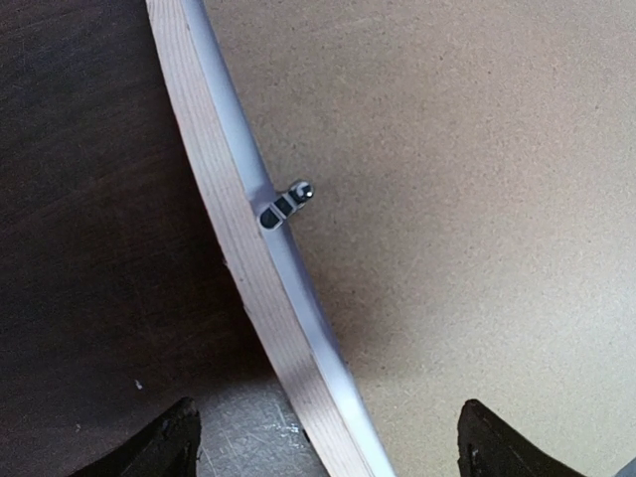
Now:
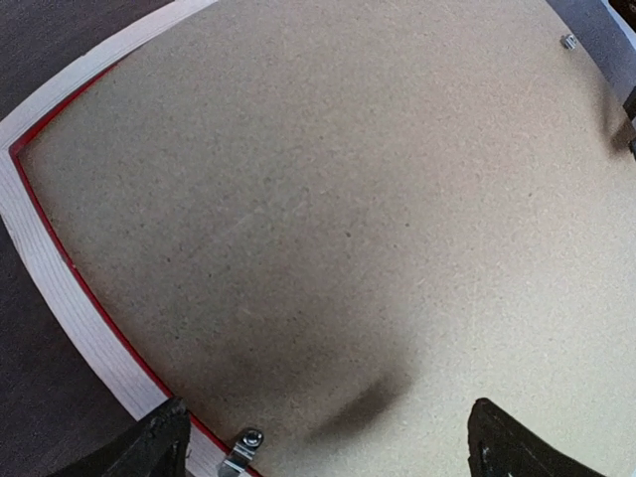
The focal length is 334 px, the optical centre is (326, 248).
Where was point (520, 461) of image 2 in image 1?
on the gripper
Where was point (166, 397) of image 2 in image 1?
on the gripper
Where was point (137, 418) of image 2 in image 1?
on the gripper
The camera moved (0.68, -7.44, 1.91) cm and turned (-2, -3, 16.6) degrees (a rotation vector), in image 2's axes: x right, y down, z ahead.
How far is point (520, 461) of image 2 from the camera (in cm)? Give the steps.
Match in image 1: it moves with the camera, so can't triangulate
Depth ≈ 6.0 cm
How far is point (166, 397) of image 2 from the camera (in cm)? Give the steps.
Match in image 1: it moves with the camera, so can't triangulate
Depth ≈ 9.6 cm
